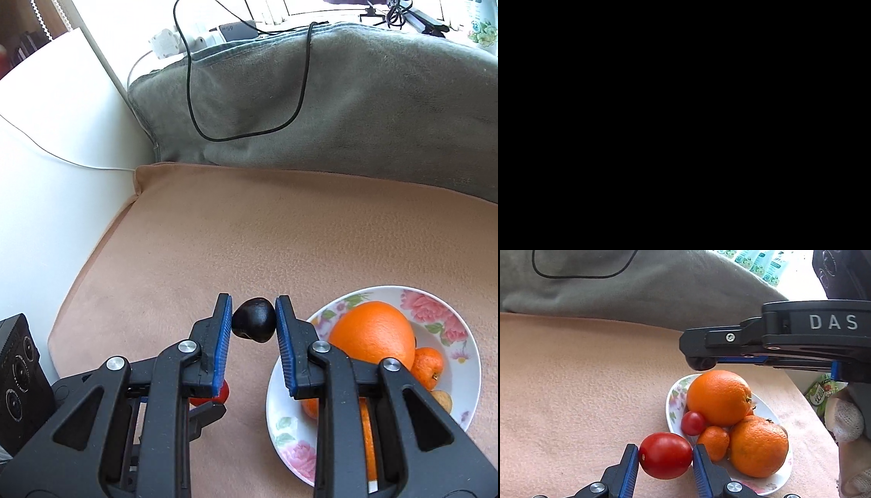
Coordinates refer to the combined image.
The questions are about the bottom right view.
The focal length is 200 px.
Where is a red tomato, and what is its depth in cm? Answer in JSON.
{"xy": [666, 456], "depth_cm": 11.2}
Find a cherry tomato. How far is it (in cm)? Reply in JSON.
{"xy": [692, 423], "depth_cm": 19.4}
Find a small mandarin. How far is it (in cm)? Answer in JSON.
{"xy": [714, 442], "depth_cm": 18.5}
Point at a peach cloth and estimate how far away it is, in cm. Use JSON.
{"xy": [524, 409], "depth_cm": 16.8}
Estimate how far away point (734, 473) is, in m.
0.19
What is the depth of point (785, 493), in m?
0.20
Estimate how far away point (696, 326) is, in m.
0.38
